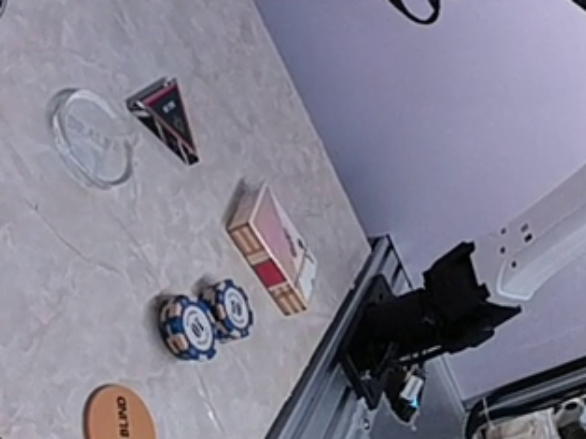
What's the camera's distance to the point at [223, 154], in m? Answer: 0.53 metres.
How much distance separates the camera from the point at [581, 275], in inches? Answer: 32 inches.
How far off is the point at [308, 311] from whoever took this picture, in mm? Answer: 571 millimetres.
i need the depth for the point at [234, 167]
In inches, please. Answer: 21 inches.
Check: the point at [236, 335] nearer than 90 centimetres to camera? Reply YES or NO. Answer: YES.
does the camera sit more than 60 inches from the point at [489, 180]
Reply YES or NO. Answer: NO.
